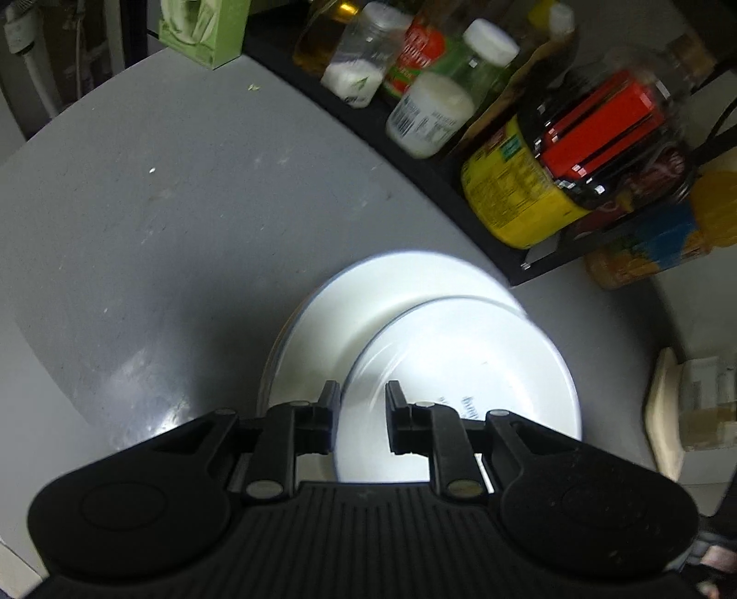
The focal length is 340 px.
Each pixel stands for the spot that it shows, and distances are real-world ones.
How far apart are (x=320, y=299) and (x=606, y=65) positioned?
0.786ft

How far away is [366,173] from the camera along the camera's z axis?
0.851 feet

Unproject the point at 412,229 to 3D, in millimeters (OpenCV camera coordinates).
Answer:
(38, -62, 263)

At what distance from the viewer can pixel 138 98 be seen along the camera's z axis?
0.20 metres

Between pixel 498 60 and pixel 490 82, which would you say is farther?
pixel 490 82

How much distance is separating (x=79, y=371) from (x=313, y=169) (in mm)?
219

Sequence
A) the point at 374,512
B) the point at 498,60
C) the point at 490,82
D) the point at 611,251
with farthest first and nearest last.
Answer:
the point at 611,251, the point at 490,82, the point at 498,60, the point at 374,512

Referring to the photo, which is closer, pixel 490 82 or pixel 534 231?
pixel 490 82

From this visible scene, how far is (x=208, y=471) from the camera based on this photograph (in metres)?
0.06

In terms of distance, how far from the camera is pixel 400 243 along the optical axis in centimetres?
25.5

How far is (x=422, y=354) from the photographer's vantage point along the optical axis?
0.599ft

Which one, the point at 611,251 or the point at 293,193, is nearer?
the point at 293,193

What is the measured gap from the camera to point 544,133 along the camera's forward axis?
18.5 cm

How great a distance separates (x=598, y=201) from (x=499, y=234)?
0.09m

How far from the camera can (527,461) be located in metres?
0.07

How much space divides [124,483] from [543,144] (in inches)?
10.39

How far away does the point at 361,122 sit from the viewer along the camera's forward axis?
25.6cm

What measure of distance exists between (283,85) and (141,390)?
0.886 feet

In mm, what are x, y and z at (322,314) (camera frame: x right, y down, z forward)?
(-22, 4, 175)

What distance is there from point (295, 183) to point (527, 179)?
6.57 inches

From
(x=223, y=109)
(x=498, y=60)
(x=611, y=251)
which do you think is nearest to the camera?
(x=498, y=60)

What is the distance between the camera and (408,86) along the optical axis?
25.1 cm

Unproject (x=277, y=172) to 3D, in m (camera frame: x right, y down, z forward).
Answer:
(-0.064, -0.099, 0.230)
